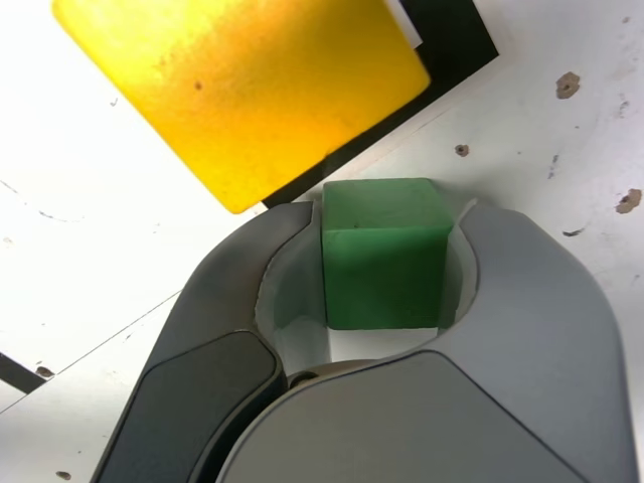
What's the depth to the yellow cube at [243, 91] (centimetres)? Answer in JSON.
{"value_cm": 6.0}

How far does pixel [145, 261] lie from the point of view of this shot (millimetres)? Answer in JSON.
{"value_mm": 173}

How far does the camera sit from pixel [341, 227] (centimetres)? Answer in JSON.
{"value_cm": 10.9}

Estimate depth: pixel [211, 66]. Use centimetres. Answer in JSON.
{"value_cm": 5.8}

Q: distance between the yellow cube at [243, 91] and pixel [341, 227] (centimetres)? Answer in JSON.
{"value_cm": 5.6}

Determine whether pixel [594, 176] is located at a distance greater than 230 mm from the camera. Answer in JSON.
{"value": false}

